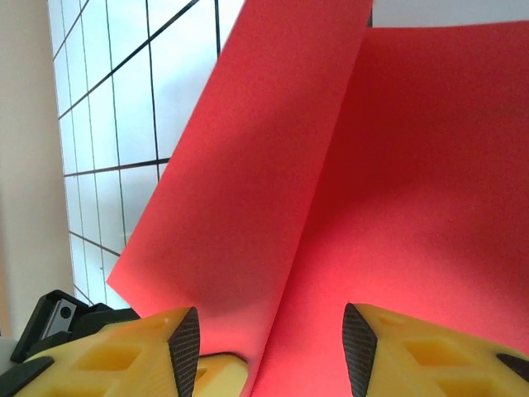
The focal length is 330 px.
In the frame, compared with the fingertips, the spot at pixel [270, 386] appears lower.
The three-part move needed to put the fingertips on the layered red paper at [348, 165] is 32 mm to the right, 26 mm up and 59 mm forward.
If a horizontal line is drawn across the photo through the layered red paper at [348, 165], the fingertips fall below it.
